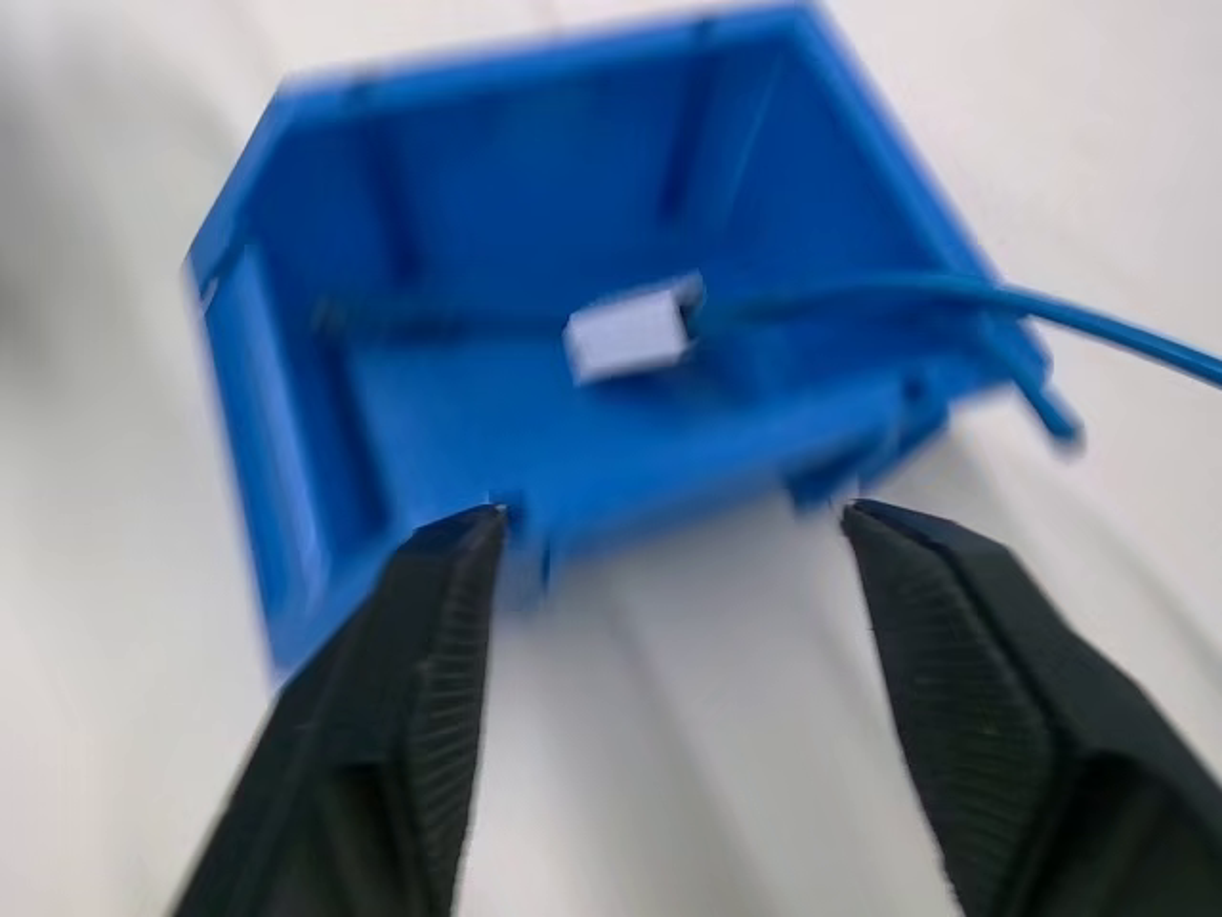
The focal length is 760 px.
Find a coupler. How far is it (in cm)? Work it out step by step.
Location: (634, 329)
Opposite edges: (566, 348), (683, 319)
Apparent size = sqrt((683 - 566)^2 + (348 - 319)^2) = 121 px
Physical size: about 3.5 cm
Distance from the camera = focal length * physical size / apparent size = 760 * 3.5 / 121 = 22.0 cm
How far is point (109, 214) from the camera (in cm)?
23.7
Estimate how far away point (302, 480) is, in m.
0.155
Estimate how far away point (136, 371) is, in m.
0.216
